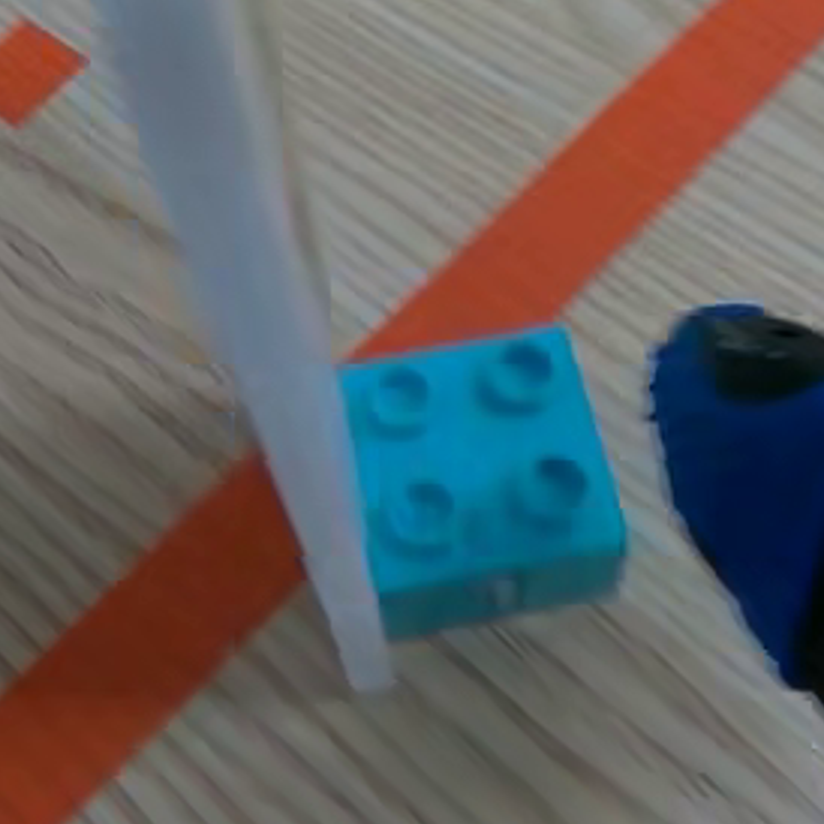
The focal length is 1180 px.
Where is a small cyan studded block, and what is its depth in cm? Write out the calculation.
Position in the image: (482, 467)
Edges: (457, 343), (510, 611)
Size in pixels = sqrt((510 - 457)^2 + (611 - 343)^2) = 273 px
True size ≈ 3.4 cm
Depth = focal length * true size / size in pixels = 1180 * 3.4 / 273 = 14.7 cm
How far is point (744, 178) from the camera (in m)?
0.188
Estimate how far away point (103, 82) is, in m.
0.219
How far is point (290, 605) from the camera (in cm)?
16.2
